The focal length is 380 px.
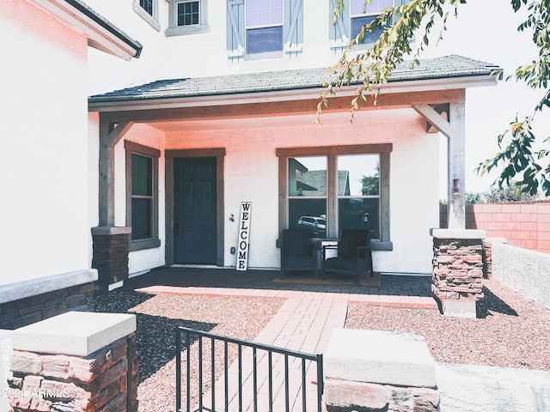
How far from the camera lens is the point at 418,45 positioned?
7.29m

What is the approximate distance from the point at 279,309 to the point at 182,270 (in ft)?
11.6

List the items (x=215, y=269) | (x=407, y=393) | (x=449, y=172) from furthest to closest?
(x=215, y=269), (x=449, y=172), (x=407, y=393)

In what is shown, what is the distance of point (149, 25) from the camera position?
27.3ft

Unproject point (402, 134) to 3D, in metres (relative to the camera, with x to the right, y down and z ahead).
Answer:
(2.50, -1.41, 7.42)

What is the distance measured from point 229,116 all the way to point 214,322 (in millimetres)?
3162

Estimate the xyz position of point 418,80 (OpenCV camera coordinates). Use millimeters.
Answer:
(1870, -1646, 4945)

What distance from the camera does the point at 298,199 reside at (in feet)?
26.3

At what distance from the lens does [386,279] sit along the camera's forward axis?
272 inches

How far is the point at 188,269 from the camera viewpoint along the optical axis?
8055 millimetres

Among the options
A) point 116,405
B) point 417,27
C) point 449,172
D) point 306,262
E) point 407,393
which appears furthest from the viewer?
point 306,262

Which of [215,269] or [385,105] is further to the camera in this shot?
[215,269]

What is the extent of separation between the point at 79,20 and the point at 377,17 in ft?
10.6

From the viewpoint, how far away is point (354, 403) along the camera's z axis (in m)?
1.67

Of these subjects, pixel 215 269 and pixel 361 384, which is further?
pixel 215 269

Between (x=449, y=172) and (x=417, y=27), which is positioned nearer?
(x=417, y=27)

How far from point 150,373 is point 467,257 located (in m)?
3.88

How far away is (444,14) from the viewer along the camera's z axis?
3.27 metres

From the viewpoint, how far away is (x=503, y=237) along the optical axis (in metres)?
8.16

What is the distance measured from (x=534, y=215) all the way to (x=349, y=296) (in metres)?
4.70

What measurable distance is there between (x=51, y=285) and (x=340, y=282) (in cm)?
442

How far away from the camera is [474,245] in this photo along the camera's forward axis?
186 inches

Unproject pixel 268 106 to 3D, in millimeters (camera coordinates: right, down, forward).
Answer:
(-98, -1503, 5730)
